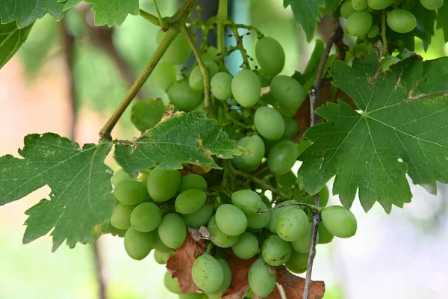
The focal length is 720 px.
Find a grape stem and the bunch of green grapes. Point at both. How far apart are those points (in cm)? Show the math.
Grape stem: at (201, 66), depth ≈ 47.1 cm
Bunch of green grapes: at (225, 226), depth ≈ 42.1 cm
Gap across the image ≈ 9.9 cm
Depth gap = 47.1 − 42.1 = 5.0 cm
Straight-line distance = √(gap across the image² + depth gap²) = √(9.9² + 5.0²) = 11.1 cm
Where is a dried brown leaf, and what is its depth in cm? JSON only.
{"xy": [186, 263], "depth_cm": 45.2}
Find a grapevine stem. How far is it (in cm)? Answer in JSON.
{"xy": [138, 84], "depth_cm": 45.6}
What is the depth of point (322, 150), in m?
0.451
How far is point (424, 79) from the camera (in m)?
0.451
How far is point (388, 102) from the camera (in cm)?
46.1
